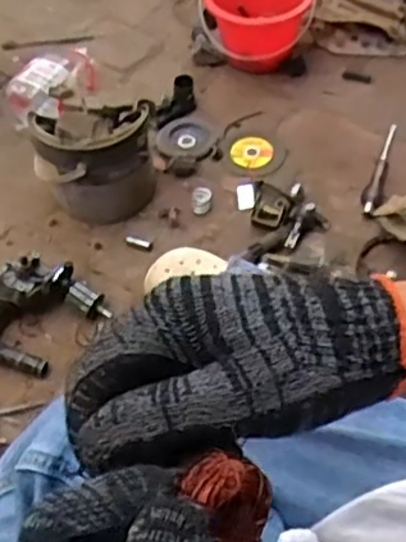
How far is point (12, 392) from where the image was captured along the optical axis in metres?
0.922

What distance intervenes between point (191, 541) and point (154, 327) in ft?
0.258

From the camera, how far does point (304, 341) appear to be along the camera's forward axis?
0.859 ft

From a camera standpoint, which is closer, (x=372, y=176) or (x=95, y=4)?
(x=372, y=176)

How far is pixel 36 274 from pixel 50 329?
7.3cm

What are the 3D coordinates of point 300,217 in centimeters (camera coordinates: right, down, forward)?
(13.5, -7.5, 103.7)

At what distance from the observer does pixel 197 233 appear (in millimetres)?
1054

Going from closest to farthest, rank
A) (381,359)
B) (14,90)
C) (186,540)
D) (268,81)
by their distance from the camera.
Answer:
1. (186,540)
2. (381,359)
3. (14,90)
4. (268,81)

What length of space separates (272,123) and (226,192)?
151 millimetres

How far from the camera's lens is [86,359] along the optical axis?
0.915ft

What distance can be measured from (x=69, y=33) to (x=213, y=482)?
3.942 ft

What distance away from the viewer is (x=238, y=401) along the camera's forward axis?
25.8 centimetres

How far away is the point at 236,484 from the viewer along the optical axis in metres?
0.236

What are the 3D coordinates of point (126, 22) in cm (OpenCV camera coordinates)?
(-13.3, -43.1, 129.3)

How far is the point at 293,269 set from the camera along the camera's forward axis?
3.323 feet

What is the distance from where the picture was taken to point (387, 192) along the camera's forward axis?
1.084 metres

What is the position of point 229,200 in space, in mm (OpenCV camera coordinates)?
(39, -103, 1088)

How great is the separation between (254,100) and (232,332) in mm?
985

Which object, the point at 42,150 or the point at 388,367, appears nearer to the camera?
the point at 388,367

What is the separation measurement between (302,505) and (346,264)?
1.980 ft

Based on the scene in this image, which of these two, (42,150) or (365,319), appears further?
(42,150)

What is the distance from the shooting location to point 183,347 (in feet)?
0.890

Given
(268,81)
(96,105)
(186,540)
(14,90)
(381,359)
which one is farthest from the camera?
(268,81)
